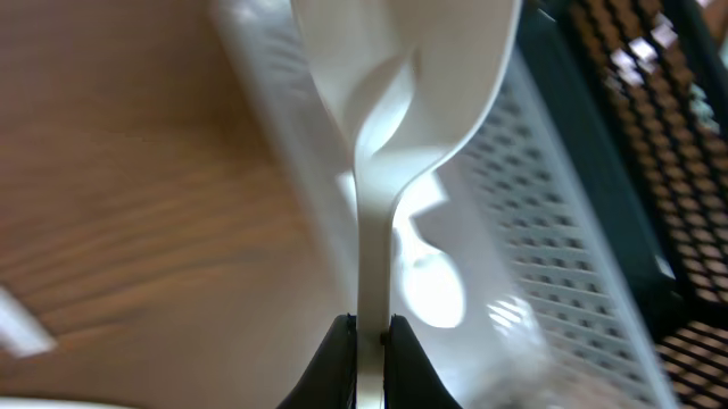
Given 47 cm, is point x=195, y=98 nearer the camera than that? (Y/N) Y
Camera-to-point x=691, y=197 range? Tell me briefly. Somewhere near 25.1 cm.
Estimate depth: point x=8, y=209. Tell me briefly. About 23.4 cm from the camera.
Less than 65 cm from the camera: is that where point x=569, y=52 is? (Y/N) Y
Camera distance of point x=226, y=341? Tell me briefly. Close to 24.6 cm.
